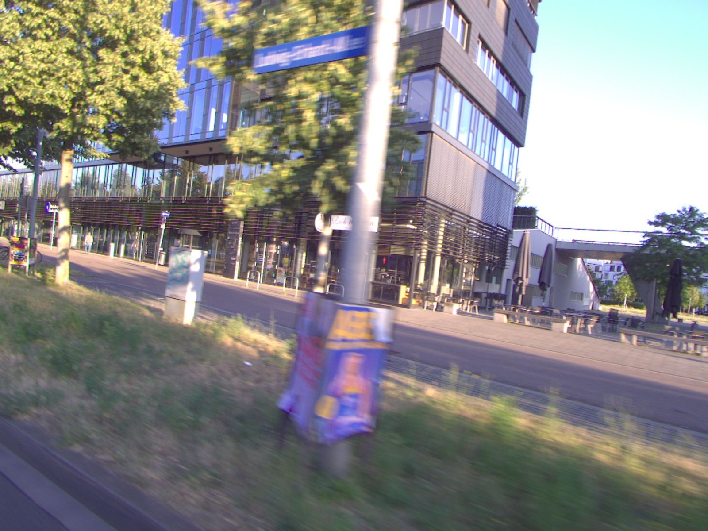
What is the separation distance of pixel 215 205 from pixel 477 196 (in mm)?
17309

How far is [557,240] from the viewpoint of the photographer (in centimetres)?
3909

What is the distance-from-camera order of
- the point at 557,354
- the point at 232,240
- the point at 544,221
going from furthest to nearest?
the point at 544,221 > the point at 232,240 > the point at 557,354

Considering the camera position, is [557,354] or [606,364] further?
[557,354]

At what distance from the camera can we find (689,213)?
28075 mm

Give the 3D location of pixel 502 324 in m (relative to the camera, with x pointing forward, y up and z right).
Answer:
(17.75, -2.33, 6.11)

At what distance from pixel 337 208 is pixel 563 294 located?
143 ft

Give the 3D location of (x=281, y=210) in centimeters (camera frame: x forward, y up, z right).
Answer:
(610, 72, -100)

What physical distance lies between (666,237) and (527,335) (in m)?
19.7

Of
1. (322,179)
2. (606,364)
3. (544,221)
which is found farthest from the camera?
(544,221)

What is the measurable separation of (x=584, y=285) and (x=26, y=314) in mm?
55101

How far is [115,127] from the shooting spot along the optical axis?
11549mm

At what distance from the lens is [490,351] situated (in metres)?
11.3

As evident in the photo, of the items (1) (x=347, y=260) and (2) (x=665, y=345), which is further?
(2) (x=665, y=345)

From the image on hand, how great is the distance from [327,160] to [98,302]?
7.13 metres

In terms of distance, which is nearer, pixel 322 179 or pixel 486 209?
pixel 322 179

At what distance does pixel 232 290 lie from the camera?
1980 centimetres

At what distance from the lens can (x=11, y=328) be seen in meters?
5.90

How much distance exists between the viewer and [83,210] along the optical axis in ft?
143

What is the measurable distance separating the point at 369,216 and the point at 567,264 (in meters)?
45.6

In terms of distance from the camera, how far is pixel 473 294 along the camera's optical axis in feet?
84.2

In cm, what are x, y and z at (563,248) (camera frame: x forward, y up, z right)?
(3855, 146, 1877)

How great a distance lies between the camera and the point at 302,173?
233 inches
